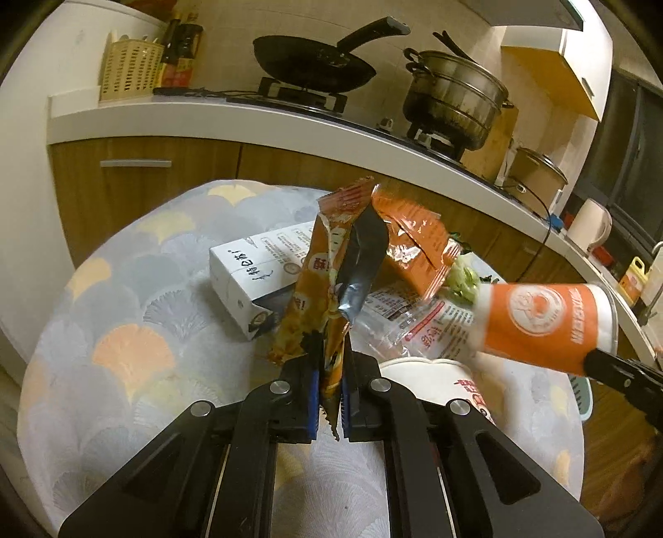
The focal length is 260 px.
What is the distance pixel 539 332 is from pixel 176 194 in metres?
0.47

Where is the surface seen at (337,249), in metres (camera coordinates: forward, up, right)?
(0.089, 0.009, 0.002)

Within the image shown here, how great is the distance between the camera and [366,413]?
0.219 feet

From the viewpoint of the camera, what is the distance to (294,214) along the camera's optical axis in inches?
11.25

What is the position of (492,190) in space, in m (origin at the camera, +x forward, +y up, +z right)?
(0.456, 0.184, 0.351)

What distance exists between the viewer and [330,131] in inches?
12.77

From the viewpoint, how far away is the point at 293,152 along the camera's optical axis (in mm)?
344

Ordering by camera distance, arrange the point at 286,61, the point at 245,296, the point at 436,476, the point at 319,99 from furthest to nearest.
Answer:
the point at 319,99, the point at 286,61, the point at 245,296, the point at 436,476

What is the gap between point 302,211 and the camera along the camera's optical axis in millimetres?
296

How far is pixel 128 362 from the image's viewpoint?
0.11 metres

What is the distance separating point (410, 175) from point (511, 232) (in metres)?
0.37

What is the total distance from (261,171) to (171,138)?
0.15 meters

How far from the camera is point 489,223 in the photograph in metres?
0.51

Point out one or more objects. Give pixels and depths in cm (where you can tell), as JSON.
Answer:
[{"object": "round table", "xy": [124, 331], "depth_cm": 12.1}, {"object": "orange snack wrapper", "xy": [327, 289]}, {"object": "clear printed bag", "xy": [418, 323]}, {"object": "white milk carton", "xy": [256, 272], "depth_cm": 14.9}, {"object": "pan", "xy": [314, 70], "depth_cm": 40.8}]

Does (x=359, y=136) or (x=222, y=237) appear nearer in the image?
(x=222, y=237)

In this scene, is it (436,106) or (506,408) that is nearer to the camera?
(506,408)

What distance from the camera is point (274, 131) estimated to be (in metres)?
0.31
